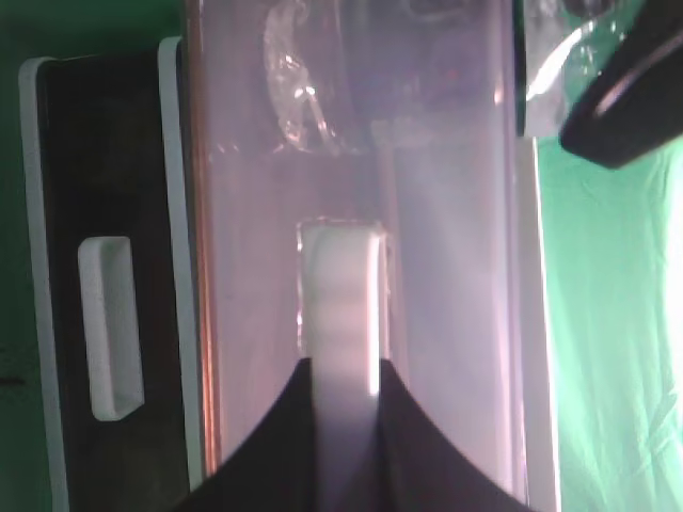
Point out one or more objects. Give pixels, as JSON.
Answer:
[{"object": "see-through drawer", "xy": [448, 213]}]

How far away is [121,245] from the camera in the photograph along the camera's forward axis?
314mm

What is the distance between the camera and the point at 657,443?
0.47 m

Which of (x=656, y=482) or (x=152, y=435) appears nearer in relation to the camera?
(x=152, y=435)

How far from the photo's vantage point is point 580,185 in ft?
1.55

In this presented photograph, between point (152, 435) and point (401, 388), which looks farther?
point (152, 435)

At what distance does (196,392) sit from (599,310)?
0.36 metres

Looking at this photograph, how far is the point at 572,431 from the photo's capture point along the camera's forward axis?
0.48 metres

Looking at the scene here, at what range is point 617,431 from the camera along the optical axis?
0.48 metres

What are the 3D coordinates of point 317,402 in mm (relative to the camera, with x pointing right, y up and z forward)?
(-5, -30, 94)

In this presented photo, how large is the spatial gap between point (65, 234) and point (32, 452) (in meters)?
0.13

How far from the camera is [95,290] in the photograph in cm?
29.2

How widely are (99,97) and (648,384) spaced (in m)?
0.50

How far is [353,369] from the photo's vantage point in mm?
98

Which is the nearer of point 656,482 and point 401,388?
point 401,388

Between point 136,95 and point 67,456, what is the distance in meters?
0.23

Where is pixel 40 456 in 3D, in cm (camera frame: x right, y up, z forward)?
(-18.4, -13.3, 31.9)

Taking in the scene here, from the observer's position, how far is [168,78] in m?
0.33
